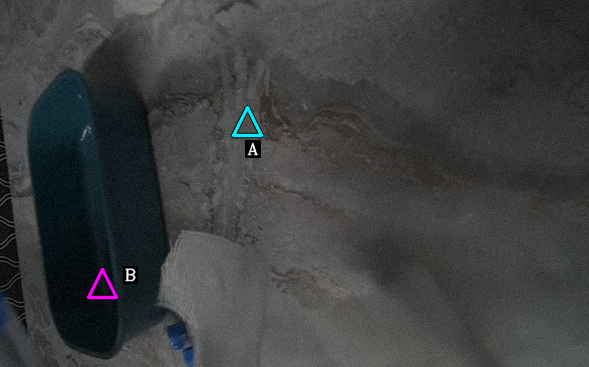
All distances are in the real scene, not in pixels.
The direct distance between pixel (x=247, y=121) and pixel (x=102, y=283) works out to 273 mm.
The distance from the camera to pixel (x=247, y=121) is 249 mm.
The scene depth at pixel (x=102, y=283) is 364 mm.
